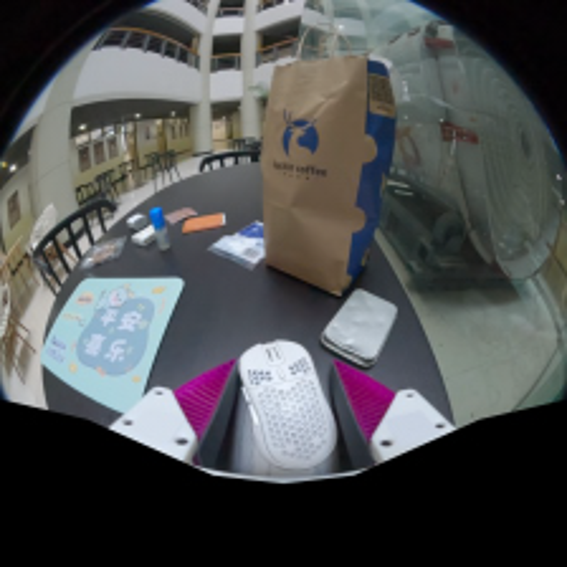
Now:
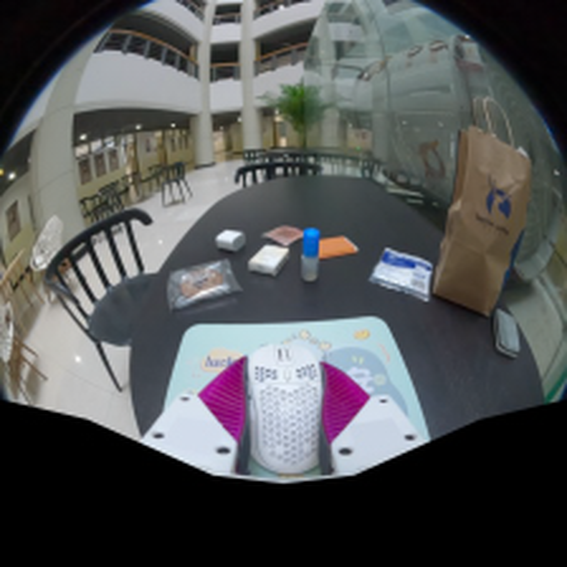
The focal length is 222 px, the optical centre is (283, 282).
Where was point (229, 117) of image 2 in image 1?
[229, 106]
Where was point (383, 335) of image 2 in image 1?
[173, 292]
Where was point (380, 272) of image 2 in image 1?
[222, 242]
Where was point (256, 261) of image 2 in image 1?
[137, 236]
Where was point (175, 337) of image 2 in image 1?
[76, 286]
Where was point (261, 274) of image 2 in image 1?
[139, 246]
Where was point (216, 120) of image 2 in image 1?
[216, 109]
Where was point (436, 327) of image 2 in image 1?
[234, 294]
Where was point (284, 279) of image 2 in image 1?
[147, 249]
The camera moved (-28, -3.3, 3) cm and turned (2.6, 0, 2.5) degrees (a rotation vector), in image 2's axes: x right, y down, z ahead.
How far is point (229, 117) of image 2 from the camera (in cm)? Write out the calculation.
In image 1: (229, 106)
Lens distortion: too large to triangulate
Depth by eye ≈ 612.2 cm
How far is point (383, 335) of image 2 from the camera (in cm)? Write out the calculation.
In image 1: (173, 292)
Lens distortion: too large to triangulate
Depth by eye ≈ 25.4 cm
